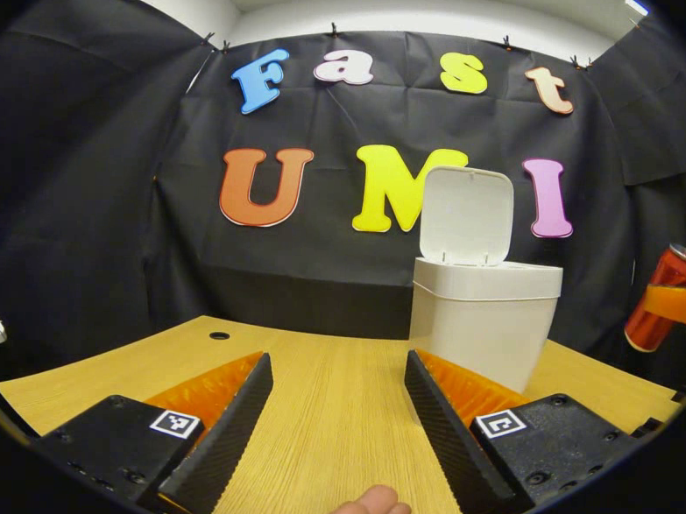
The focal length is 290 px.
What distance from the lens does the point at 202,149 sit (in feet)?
2.646

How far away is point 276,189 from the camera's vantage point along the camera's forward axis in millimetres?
820

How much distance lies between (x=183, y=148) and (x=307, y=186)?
489mm

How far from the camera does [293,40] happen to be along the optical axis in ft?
2.784

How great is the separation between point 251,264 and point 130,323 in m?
0.500

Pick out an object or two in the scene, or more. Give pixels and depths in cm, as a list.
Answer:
- wooden desk (331, 418): 37.2 cm
- white garbage bin (483, 317): 29.8 cm

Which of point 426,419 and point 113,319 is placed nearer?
point 426,419

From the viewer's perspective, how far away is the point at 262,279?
2.604 ft

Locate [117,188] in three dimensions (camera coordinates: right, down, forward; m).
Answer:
(-0.707, -0.228, 0.642)

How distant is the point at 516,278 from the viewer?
0.286m

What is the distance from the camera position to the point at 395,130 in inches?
32.12

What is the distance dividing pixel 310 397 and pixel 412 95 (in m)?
1.057

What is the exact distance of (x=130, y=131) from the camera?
631mm

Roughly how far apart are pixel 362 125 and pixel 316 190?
11.62 inches

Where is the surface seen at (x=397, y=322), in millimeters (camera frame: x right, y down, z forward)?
(157, 218, 783)

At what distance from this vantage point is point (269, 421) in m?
0.343

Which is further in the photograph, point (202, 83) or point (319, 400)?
point (202, 83)

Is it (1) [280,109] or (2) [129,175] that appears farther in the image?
(1) [280,109]
